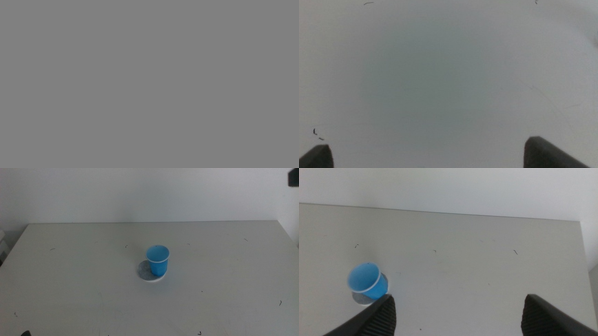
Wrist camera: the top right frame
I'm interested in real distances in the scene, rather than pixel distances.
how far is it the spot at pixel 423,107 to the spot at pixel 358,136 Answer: 66 mm.
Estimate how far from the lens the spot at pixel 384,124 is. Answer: 274 mm.
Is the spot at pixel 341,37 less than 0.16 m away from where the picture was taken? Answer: No.
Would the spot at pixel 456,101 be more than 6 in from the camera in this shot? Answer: Yes.
